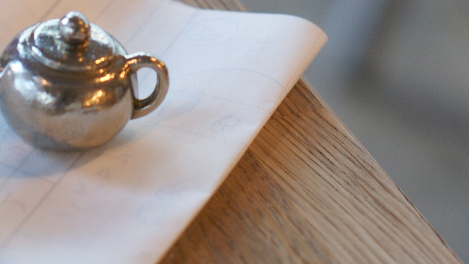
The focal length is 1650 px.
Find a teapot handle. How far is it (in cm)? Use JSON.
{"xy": [158, 87], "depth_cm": 32.4}
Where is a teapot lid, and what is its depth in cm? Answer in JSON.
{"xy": [73, 43], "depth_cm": 32.2}
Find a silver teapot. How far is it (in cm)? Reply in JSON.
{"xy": [67, 82], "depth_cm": 31.8}
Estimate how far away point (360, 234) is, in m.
0.32
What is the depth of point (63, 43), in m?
0.32
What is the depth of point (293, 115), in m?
0.34
